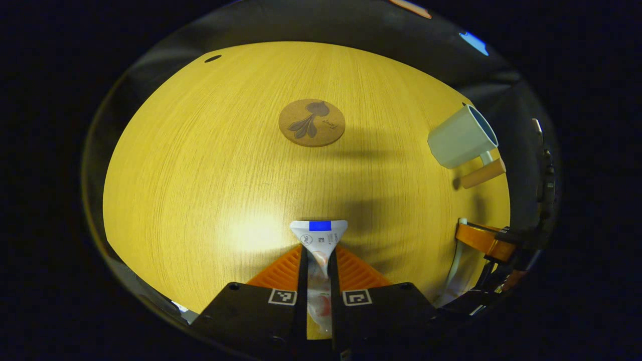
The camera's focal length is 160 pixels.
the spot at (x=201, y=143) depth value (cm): 15.5
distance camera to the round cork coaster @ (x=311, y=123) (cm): 18.1
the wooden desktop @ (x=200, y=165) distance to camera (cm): 14.8
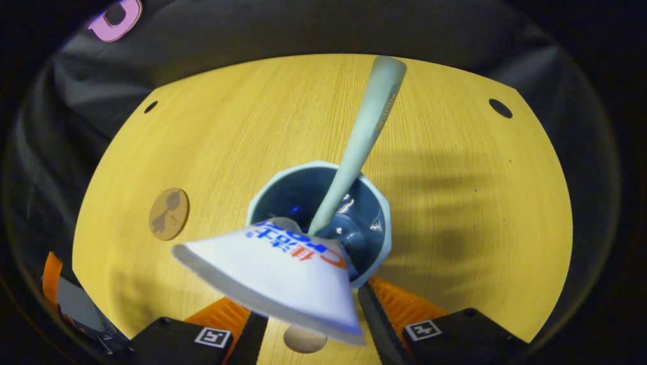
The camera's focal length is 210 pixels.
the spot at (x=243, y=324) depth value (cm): 7.1
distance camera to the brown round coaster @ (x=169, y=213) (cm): 21.6
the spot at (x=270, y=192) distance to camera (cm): 11.3
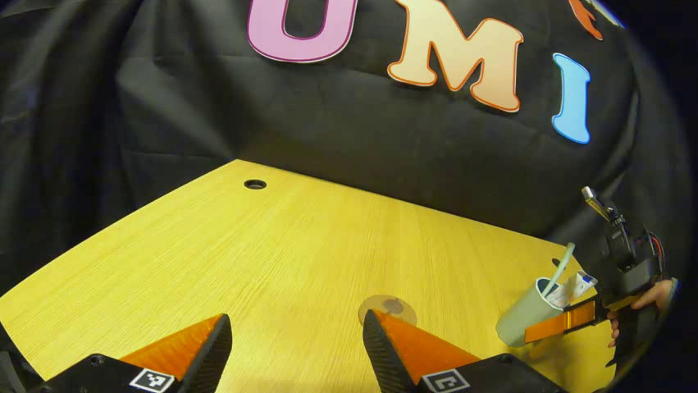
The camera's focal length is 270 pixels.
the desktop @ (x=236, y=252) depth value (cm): 35.1
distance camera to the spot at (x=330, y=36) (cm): 51.6
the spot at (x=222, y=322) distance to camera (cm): 11.4
